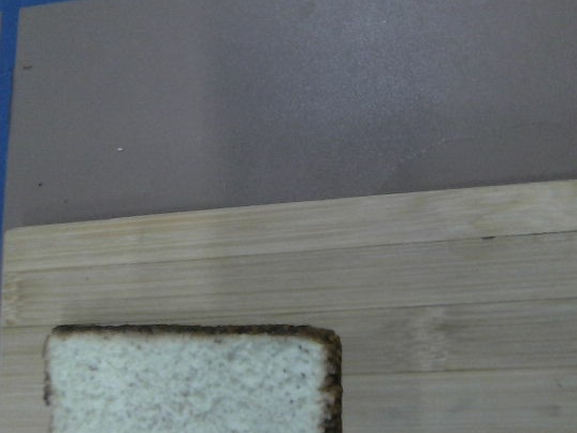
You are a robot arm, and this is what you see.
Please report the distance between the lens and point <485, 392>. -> 6.8 in
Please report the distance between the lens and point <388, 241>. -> 7.4 in
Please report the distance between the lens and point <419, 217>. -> 7.4 in
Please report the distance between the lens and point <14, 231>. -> 8.3 in
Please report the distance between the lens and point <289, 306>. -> 7.5 in
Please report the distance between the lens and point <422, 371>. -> 7.0 in
